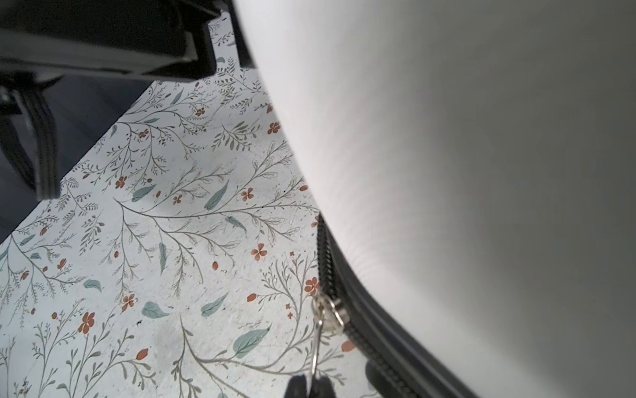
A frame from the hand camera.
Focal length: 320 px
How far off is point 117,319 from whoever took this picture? 10.7 in.
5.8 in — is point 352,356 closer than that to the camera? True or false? False.
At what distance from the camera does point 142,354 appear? 9.6 in.
